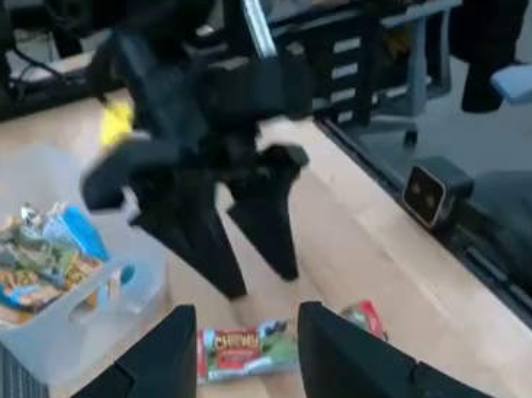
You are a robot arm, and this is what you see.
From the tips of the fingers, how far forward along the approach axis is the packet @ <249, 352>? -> 177mm.
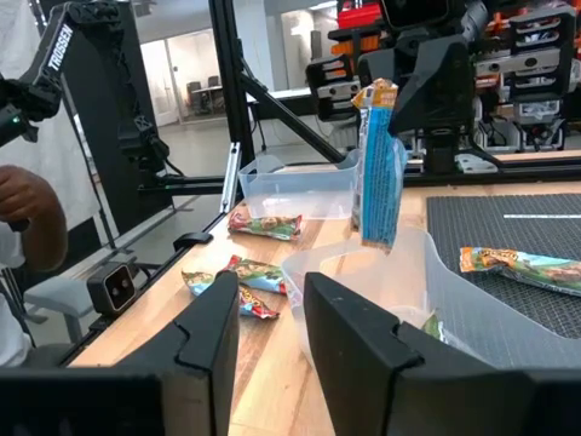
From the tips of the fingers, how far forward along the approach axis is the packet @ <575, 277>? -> 218mm.
